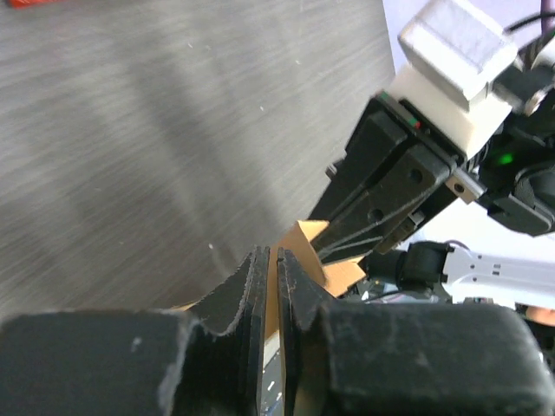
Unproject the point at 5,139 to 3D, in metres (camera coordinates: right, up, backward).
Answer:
(-0.189, 0.049, -0.234)

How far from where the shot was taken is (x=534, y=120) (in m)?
0.200

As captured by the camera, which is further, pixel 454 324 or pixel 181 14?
pixel 181 14

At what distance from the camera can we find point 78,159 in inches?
10.54

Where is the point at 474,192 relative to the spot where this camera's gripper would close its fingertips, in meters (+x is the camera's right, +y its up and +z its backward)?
(0.106, 0.027, -0.028)

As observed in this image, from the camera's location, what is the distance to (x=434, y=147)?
178 millimetres

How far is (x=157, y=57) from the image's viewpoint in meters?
0.308

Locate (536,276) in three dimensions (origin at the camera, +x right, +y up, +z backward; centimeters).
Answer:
(32.7, -8.4, -42.6)

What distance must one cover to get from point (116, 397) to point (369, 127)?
17.9 centimetres

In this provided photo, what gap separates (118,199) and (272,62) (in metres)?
0.248

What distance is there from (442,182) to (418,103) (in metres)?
0.045

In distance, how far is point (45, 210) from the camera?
254mm

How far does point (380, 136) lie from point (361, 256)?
0.101 metres

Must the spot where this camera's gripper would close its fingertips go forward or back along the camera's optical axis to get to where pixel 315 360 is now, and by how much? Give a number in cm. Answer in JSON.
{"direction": "back", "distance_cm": 10.5}

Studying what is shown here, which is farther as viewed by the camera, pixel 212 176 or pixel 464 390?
pixel 212 176

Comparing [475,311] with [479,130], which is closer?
[475,311]

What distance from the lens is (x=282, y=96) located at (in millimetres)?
431

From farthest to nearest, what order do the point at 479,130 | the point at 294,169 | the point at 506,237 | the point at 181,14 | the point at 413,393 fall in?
the point at 506,237
the point at 294,169
the point at 181,14
the point at 479,130
the point at 413,393

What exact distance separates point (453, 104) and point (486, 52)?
0.135 ft

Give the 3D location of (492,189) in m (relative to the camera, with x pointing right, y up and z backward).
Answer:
(0.161, 0.015, -0.253)

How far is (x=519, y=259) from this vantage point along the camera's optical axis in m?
0.448

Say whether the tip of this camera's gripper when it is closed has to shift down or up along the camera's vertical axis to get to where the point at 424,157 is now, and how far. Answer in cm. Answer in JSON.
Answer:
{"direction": "up", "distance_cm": 4.5}

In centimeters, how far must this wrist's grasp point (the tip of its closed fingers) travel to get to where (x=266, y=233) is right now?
28.1

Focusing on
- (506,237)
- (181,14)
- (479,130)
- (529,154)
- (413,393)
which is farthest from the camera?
(506,237)

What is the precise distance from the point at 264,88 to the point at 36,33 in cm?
22.8

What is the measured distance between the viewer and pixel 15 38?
233 mm

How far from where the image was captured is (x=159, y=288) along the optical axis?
32.7cm
